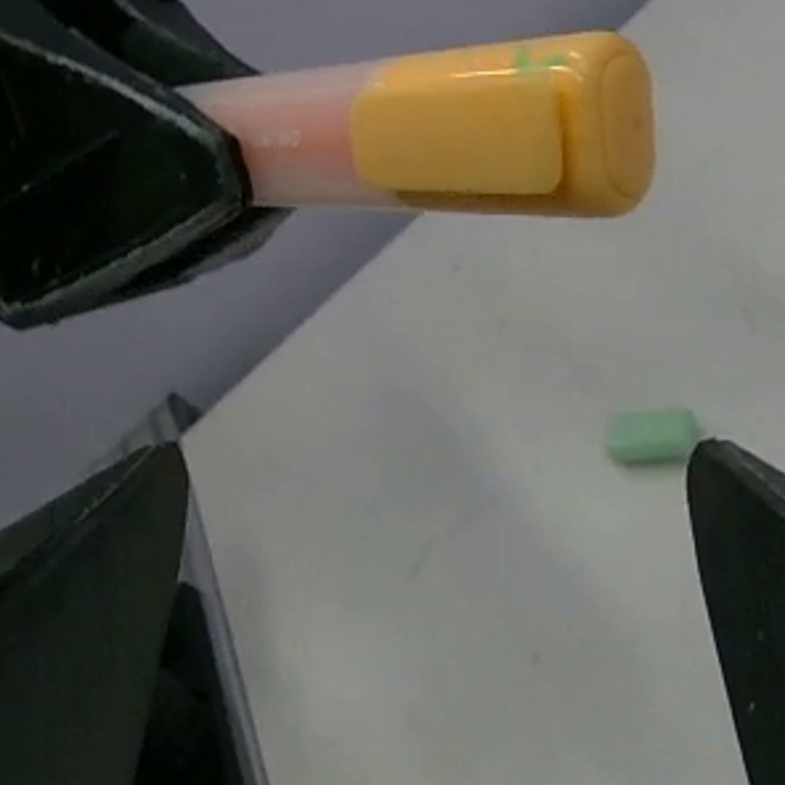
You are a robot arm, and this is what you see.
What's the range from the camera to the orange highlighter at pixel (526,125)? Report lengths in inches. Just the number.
5.1
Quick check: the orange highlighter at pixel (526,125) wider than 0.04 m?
no
